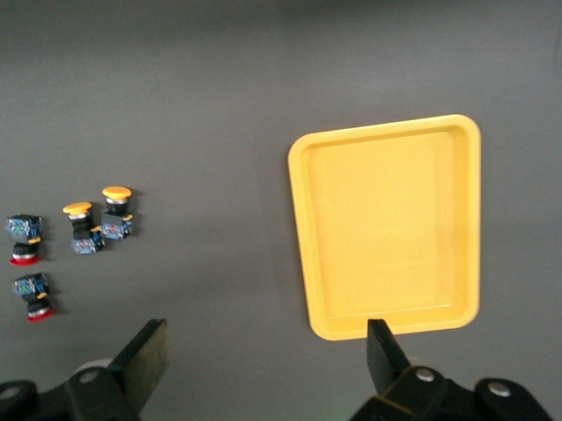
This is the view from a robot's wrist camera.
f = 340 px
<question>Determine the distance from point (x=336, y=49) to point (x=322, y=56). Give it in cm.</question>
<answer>2.1cm</answer>
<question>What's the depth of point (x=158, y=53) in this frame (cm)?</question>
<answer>47.9cm</answer>
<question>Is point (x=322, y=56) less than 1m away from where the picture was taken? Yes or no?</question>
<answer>yes</answer>
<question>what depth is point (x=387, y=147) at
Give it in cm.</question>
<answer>49.7cm</answer>
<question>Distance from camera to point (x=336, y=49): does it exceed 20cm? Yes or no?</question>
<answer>yes</answer>
